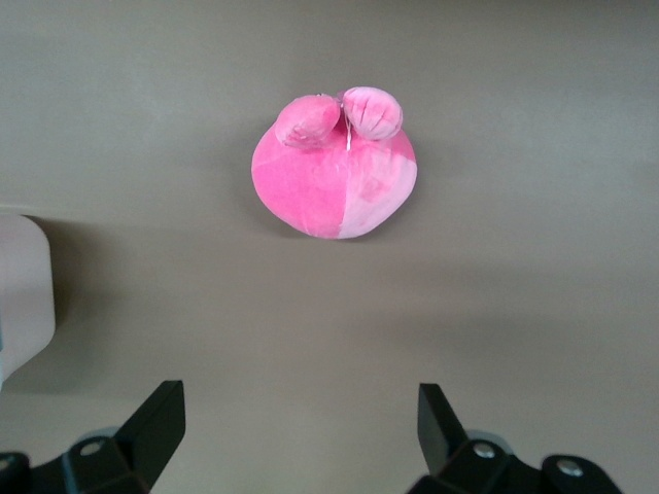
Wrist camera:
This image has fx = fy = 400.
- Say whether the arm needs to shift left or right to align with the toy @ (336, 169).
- right
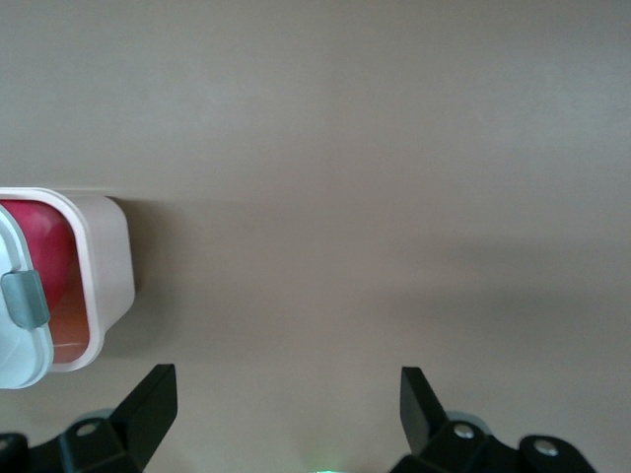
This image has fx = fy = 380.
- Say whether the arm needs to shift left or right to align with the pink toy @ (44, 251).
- left
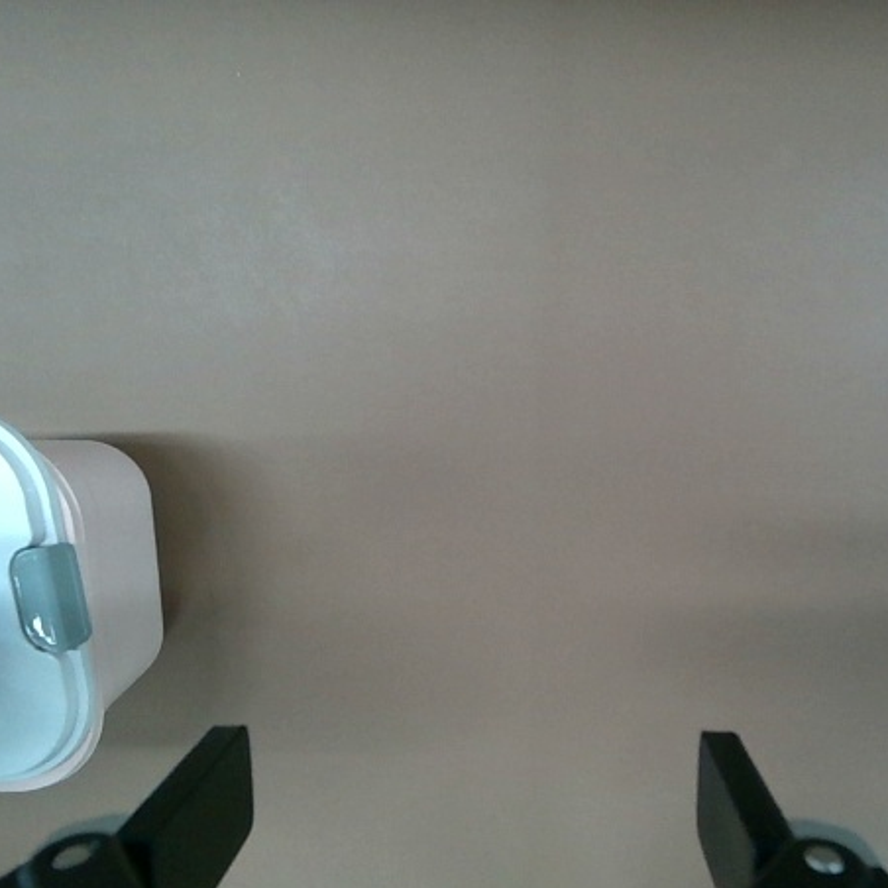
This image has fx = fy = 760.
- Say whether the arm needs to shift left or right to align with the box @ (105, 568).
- left
